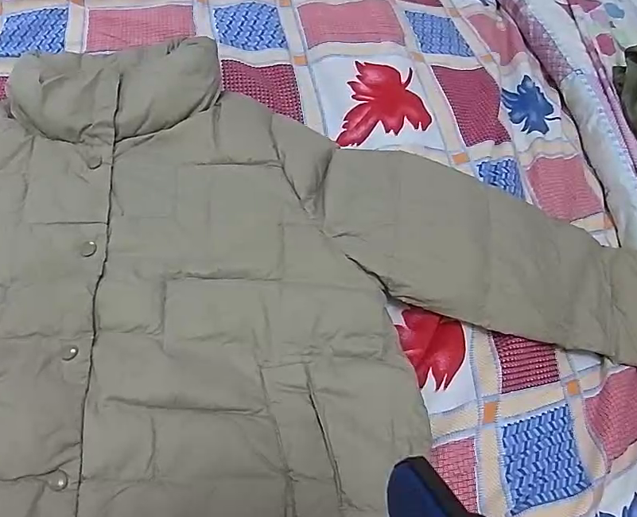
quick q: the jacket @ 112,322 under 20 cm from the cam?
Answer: no
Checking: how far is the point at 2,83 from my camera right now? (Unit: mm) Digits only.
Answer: 498
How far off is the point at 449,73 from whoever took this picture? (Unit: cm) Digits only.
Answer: 63.6
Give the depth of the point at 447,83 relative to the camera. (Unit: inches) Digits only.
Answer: 24.5
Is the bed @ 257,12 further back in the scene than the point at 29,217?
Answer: yes
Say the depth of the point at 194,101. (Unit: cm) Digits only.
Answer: 47.7
